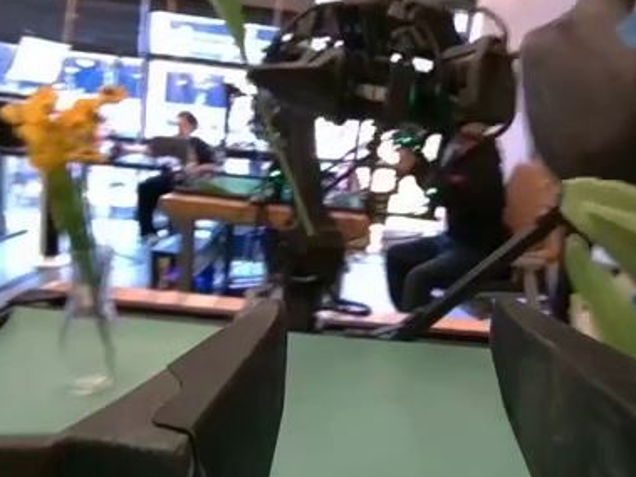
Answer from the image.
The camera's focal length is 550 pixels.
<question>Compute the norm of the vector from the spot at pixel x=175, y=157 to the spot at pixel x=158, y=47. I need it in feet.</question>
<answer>3.8 ft.</answer>
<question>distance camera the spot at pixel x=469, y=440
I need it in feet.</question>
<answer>1.7 ft.</answer>
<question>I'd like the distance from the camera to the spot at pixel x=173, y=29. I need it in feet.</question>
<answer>14.1 ft.</answer>
